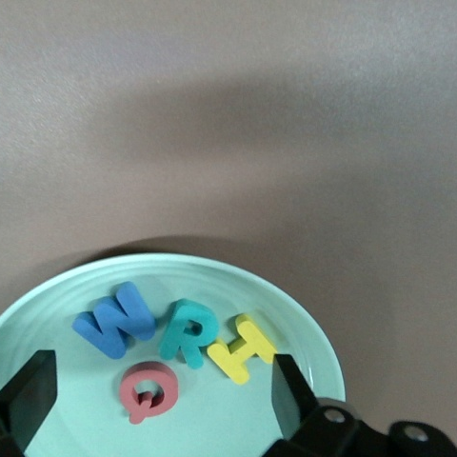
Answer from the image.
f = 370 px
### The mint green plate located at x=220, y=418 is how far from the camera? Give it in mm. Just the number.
221

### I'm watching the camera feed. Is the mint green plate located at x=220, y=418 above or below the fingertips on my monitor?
below

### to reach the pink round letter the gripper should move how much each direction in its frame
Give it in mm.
left: 15, down: 38, forward: 39

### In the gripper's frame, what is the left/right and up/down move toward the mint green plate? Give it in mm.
right: 29, down: 55

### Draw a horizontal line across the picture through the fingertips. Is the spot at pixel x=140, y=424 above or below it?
below

